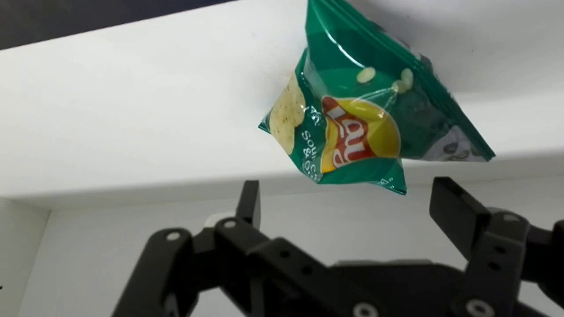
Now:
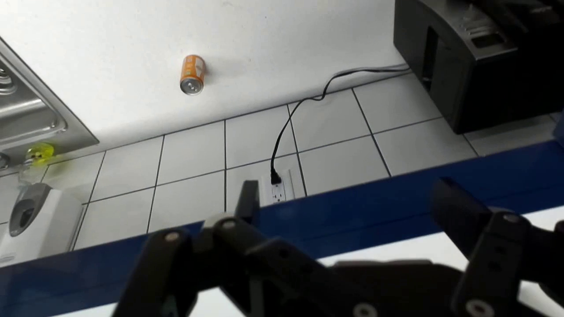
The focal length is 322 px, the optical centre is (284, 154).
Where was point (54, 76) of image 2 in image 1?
out of view
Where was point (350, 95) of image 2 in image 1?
out of view
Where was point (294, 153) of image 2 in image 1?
out of view
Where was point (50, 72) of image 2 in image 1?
out of view
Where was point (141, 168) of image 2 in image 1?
out of view
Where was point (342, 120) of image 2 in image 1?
out of view
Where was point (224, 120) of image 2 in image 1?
out of view
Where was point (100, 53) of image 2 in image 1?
out of view
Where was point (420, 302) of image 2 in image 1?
on the gripper
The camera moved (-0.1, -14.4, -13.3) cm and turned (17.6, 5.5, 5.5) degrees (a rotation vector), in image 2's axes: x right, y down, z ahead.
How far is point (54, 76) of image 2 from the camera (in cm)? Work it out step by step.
Match in image 1: out of view, so can't triangulate
Depth ≈ 83.0 cm
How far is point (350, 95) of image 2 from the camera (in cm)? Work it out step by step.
Match in image 1: out of view, so can't triangulate
Depth ≈ 95.7 cm
